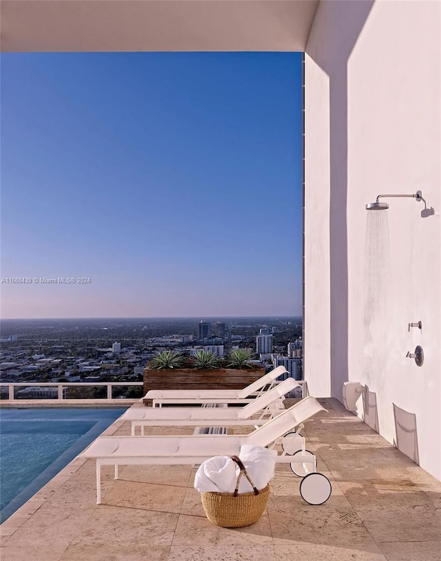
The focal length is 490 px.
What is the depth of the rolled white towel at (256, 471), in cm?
271.9
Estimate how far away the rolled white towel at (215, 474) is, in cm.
263.7
